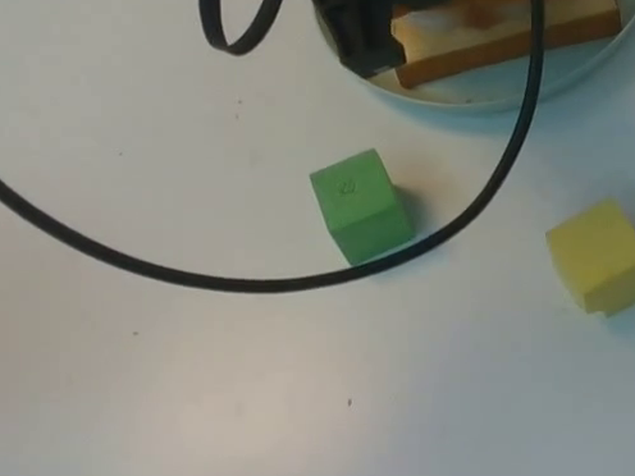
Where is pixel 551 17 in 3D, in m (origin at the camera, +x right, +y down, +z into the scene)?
(0.119, -0.113, 0.581)

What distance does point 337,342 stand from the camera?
1.826 feet

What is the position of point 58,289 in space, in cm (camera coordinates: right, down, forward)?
(-13.0, 2.6, 61.2)

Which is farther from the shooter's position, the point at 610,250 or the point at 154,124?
the point at 154,124

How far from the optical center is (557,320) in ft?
1.741

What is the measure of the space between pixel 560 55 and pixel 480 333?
15.8cm

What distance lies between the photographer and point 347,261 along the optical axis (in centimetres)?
56.8

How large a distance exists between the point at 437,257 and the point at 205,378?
0.124m

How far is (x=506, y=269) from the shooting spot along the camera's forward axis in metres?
0.550

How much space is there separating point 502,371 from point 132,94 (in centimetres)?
26.8

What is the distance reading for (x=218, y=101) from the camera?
0.642 meters

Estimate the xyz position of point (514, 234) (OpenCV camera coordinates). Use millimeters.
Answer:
(95, -1, 557)

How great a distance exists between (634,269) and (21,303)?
0.310 m

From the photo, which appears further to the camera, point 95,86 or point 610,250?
point 95,86

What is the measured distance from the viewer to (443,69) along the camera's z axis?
1.971ft

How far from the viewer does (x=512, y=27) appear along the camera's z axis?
1.923 ft

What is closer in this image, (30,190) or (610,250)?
(610,250)

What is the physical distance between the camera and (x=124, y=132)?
64.9 cm

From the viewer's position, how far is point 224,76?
2.130 ft

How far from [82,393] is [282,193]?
5.38 inches
